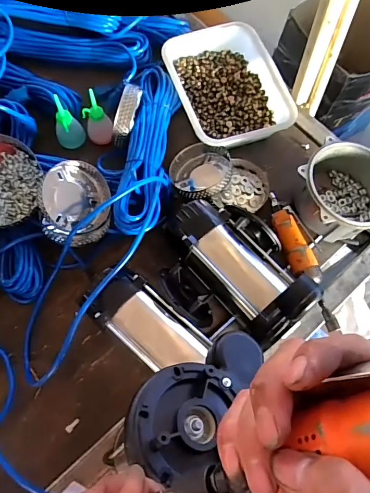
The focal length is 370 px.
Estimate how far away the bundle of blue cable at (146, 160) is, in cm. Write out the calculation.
Endpoints: (160, 66), (130, 235)
Physical size ~ 28.0 cm
Apparent size = sqrt((160 - 130)**2 + (235 - 66)**2) = 172 px
Distance from the camera = focal length * physical size / apparent size = 370 * 28.0 / 172 = 60.2 cm
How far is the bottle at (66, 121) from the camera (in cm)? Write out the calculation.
Endpoints: (53, 96), (86, 137)
Physical size ~ 9.0 cm
Apparent size = sqrt((86 - 53)**2 + (137 - 96)**2) = 53 px
Distance from the camera = focal length * physical size / apparent size = 370 * 9.0 / 53 = 62.8 cm
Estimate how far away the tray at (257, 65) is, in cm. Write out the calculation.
Endpoints: (205, 28), (255, 142)
Physical size ~ 23.2 cm
Apparent size = sqrt((255 - 205)**2 + (142 - 28)**2) = 124 px
Distance from the camera = focal length * physical size / apparent size = 370 * 23.2 / 124 = 69.2 cm
